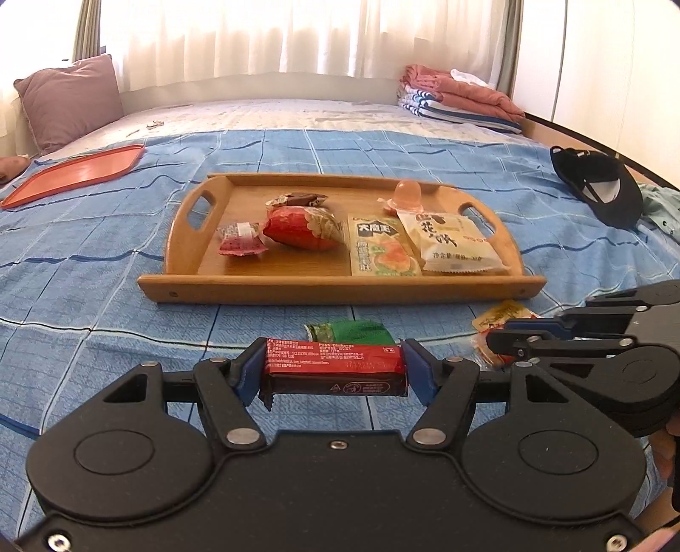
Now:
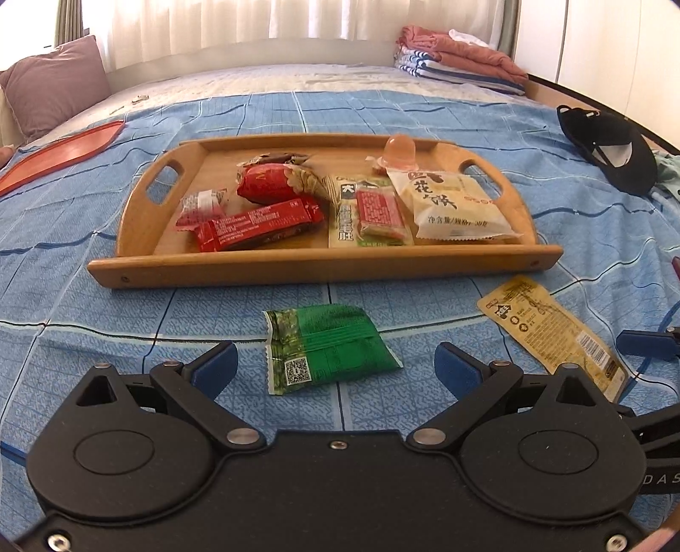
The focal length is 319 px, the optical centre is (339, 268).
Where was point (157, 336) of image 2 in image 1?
[208, 343]
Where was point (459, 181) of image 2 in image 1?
[458, 222]
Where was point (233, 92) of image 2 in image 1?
[247, 125]
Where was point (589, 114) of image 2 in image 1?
[580, 153]
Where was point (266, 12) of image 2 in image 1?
[277, 47]
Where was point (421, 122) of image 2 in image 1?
[424, 164]
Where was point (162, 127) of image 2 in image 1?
[184, 156]
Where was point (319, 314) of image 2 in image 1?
[350, 328]
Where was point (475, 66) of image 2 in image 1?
[475, 106]
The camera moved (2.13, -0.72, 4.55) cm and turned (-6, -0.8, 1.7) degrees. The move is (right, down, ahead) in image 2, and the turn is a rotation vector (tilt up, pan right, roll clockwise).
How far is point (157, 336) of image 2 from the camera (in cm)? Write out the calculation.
Same point in image 1: (208, 343)
Lens distortion: too large to triangulate
Estimated depth ≈ 16.4 cm
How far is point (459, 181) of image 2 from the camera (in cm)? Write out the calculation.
Same point in image 1: (458, 222)
Lens distortion: too large to triangulate
Estimated depth ≈ 26.5 cm
